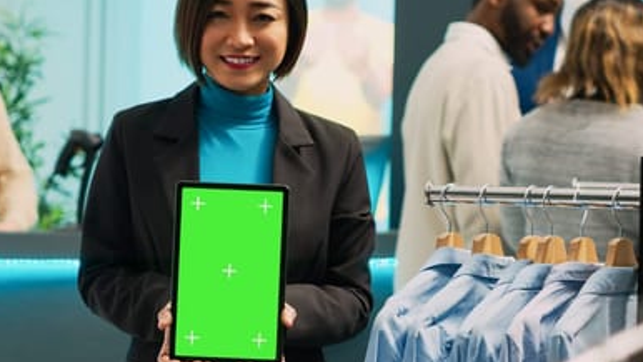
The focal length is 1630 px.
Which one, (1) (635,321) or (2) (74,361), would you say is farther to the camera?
(2) (74,361)

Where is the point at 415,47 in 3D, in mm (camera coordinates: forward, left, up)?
(5045, -290, 411)

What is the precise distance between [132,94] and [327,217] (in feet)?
32.8

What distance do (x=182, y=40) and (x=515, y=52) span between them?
199 centimetres

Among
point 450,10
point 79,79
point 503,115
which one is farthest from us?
point 79,79

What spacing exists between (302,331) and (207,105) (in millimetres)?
353

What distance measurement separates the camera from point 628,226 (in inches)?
121

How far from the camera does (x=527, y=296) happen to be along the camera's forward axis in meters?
2.27

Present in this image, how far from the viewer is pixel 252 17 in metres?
2.18

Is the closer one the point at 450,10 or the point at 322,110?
the point at 450,10

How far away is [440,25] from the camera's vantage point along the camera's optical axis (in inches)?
196

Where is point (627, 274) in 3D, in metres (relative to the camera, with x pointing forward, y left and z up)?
(2.18, -0.40, -0.12)

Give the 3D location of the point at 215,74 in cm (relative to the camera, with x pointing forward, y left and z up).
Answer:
(220, 14, 14)

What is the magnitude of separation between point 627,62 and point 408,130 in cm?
79

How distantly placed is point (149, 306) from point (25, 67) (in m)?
7.75

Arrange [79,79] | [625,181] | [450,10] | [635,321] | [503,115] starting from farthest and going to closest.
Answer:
[79,79]
[450,10]
[503,115]
[625,181]
[635,321]

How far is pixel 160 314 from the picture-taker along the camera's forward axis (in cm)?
205

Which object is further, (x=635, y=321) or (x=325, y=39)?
(x=325, y=39)

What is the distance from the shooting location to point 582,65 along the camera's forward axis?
3.35 metres

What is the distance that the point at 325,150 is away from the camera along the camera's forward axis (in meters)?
2.26

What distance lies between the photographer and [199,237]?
202 centimetres

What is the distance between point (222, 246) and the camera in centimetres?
201

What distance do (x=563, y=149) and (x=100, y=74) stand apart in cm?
858
